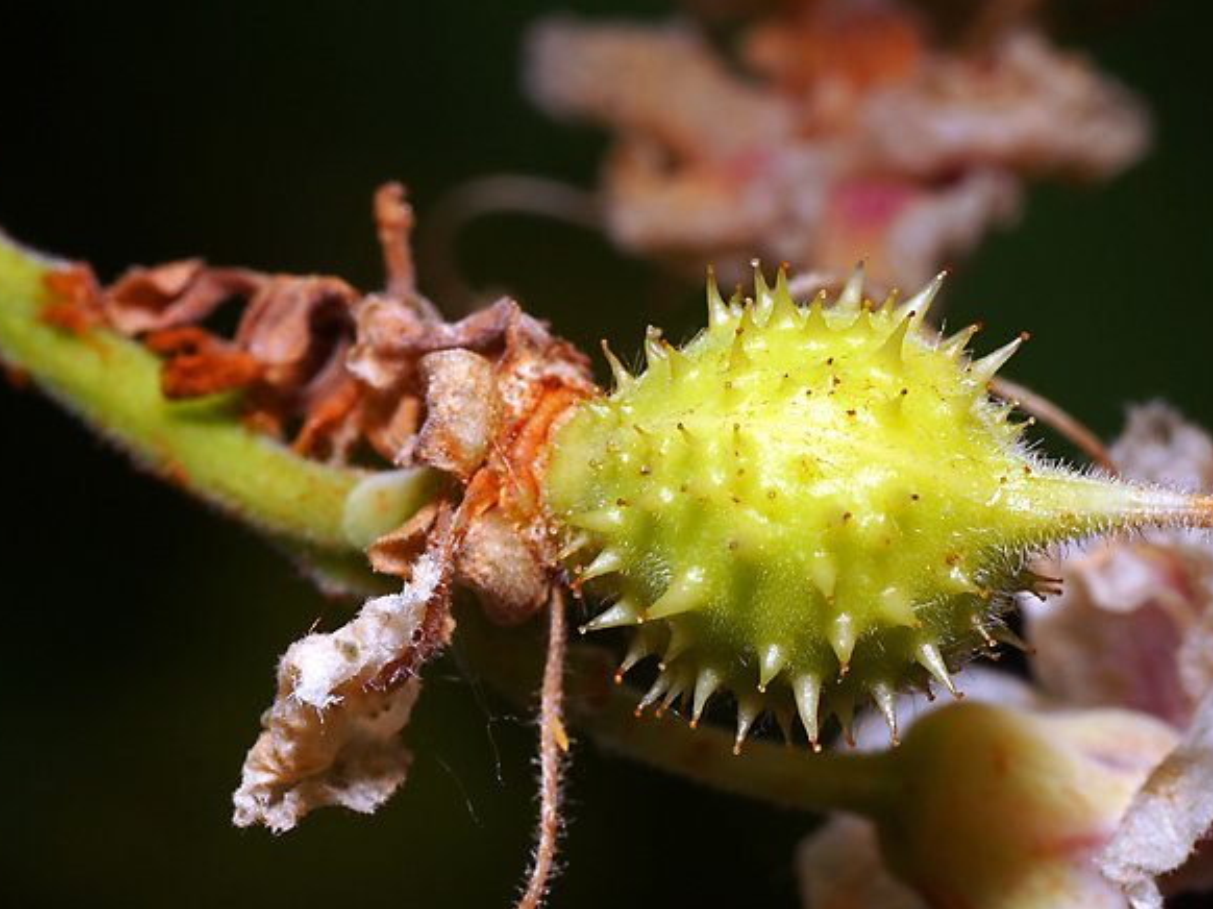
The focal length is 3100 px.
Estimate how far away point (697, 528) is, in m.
0.07
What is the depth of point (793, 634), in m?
0.07
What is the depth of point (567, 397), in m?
0.07
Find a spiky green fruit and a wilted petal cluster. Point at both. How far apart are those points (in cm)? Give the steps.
Spiky green fruit: pixel (807, 505), depth ≈ 6.6 cm
Wilted petal cluster: pixel (1063, 816), depth ≈ 7.9 cm
Gap in the image plane ≈ 1.0 cm
Depth gap = 7.9 − 6.6 = 1.3 cm
Distance = √(gap in the image plane² + depth gap²) = √(1.0² + 1.3²) = 1.6 cm
